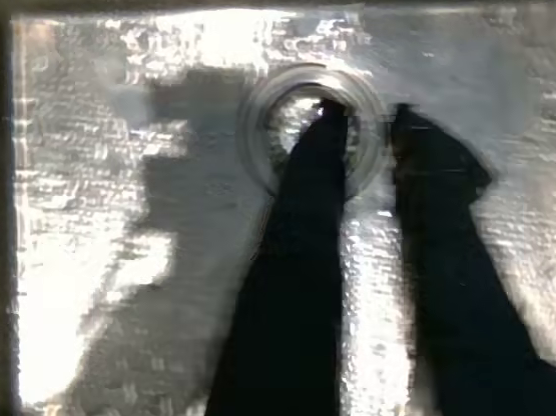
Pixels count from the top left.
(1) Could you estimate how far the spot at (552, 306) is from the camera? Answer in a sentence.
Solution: The distance between the lens and the spot at (552, 306) is 51.1 centimetres.
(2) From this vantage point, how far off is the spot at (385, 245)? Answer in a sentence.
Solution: From the lens, the spot at (385, 245) is about 51.1 centimetres away.
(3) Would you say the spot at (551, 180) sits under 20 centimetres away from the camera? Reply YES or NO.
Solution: NO
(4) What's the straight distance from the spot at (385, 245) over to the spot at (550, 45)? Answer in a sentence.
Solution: In the real scene, the spot at (385, 245) and the spot at (550, 45) are separated by 21.9 centimetres, point to point.
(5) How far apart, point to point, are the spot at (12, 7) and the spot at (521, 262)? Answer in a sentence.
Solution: The estimated distance from the spot at (521, 262) to the spot at (12, 7) is 44.1 centimetres.
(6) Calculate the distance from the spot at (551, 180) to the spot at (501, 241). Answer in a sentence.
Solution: The distance from the spot at (551, 180) to the spot at (501, 241) is 6.6 centimetres.
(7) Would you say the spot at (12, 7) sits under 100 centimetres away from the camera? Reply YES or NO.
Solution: YES
